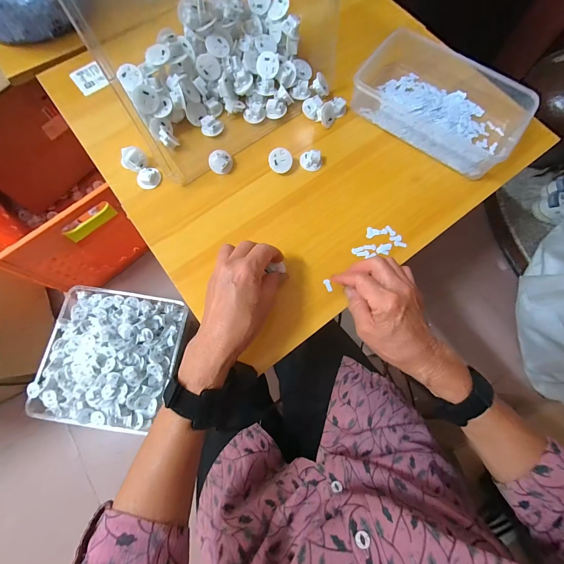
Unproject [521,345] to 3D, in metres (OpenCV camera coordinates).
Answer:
(0.694, 0.184, 0.840)

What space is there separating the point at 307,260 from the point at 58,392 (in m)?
0.665

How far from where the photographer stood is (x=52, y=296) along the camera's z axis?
84.4cm

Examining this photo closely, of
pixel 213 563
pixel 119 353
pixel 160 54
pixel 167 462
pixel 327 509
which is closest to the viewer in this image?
pixel 167 462

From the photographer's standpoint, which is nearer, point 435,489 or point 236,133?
point 435,489

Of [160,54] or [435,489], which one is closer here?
[435,489]

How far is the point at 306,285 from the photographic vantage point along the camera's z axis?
1.239 feet

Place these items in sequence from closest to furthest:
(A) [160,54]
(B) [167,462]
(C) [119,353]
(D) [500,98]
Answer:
(B) [167,462] → (A) [160,54] → (D) [500,98] → (C) [119,353]

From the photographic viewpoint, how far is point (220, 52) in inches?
16.24

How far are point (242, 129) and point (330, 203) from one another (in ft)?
0.599

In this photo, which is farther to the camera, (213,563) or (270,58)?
(270,58)

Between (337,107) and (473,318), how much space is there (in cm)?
75.7

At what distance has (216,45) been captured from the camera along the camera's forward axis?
40.7 centimetres

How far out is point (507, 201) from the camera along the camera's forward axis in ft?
3.040

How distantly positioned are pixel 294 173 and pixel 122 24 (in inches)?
20.65

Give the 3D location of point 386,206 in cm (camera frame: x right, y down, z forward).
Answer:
(14.8, -10.8, 41.1)

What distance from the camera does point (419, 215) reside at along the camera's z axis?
0.405 m

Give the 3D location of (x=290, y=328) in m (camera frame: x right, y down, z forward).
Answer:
(0.011, 0.058, 0.362)

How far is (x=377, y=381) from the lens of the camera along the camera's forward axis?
456mm

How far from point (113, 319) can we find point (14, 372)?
286 mm

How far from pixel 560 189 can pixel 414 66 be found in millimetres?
753

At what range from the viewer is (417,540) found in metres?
0.244

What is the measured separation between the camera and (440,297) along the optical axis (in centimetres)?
89.6
